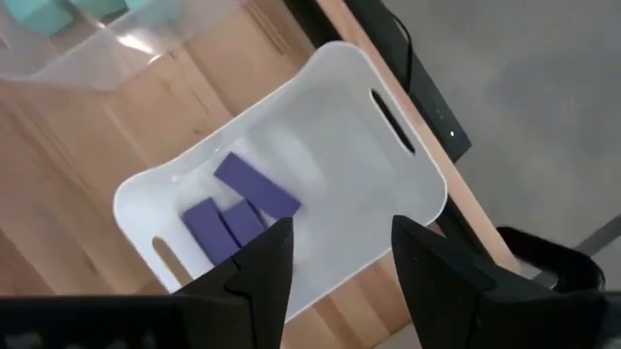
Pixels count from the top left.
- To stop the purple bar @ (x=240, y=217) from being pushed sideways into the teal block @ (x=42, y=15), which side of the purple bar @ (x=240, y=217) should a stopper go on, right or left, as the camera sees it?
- Left.
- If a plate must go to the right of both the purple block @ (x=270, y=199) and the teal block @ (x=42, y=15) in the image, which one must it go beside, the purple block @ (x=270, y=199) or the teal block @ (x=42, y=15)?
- The purple block.
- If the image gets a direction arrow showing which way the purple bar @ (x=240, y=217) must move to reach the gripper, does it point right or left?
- Right.
